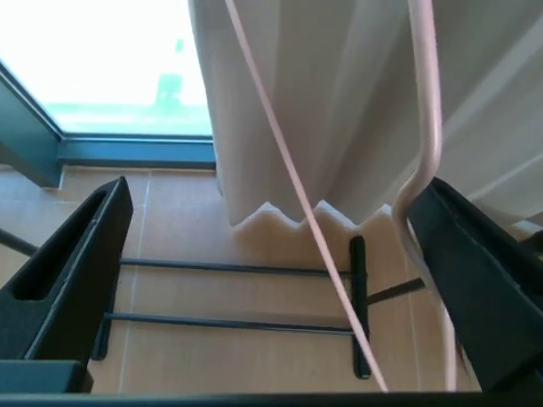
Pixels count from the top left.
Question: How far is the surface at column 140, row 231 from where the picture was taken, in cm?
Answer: 119.0 centimetres

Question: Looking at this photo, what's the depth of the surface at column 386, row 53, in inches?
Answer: 21.6 inches

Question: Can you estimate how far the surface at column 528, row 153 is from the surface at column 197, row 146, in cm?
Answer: 92.9 centimetres

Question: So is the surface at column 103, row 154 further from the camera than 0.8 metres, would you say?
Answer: Yes

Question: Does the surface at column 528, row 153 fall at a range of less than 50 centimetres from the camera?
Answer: No

